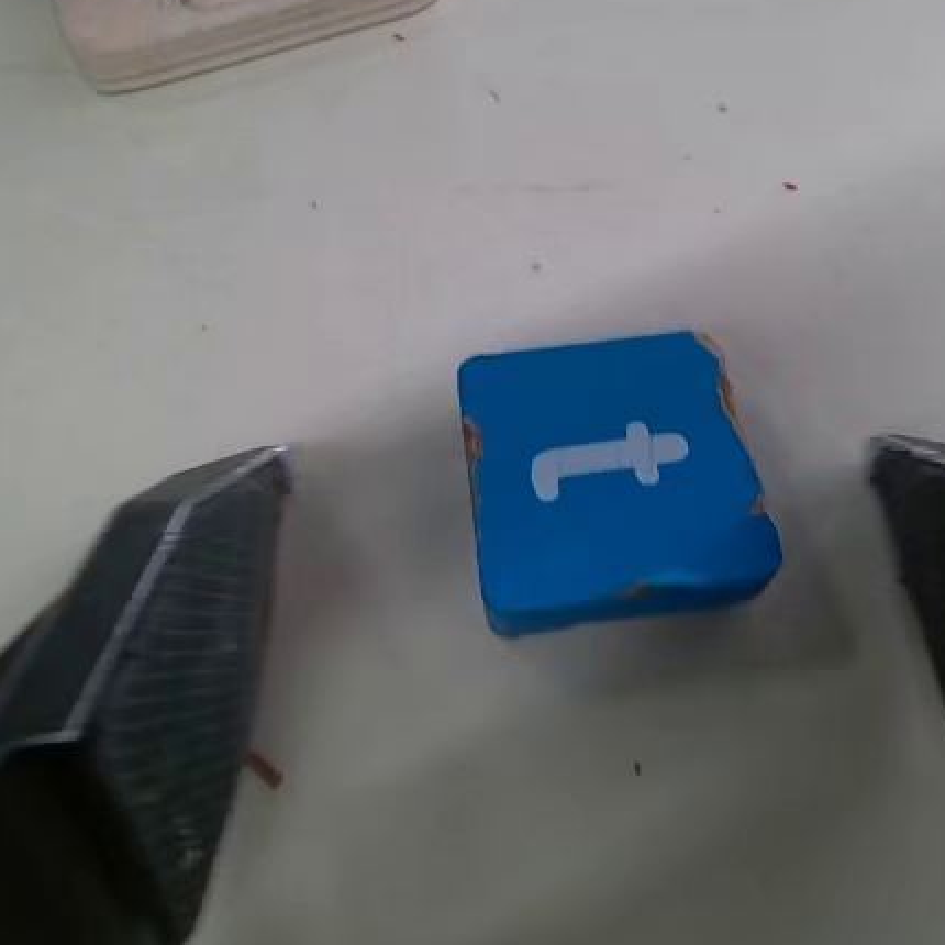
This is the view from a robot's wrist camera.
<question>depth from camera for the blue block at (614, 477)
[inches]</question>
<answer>3.6</answer>
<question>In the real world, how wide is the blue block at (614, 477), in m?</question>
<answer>0.030</answer>
